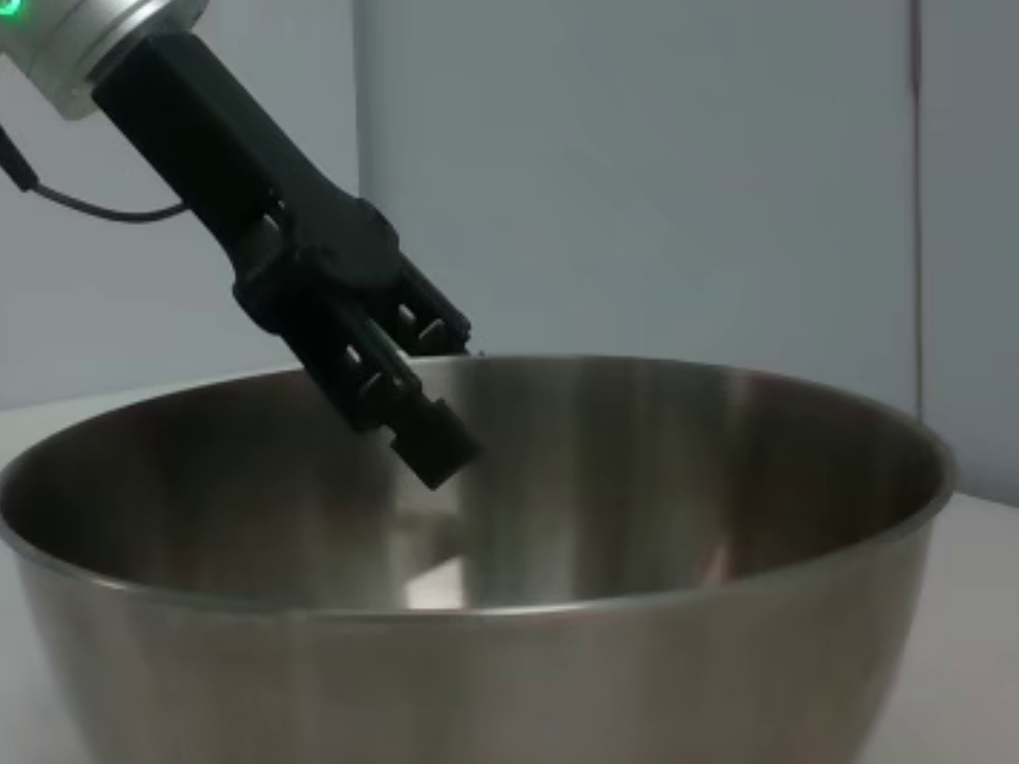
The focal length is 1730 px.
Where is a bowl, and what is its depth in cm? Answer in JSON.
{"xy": [561, 696], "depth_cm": 29.6}
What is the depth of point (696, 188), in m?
0.721
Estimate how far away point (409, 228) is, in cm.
94.1
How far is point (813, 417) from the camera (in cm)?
41.8
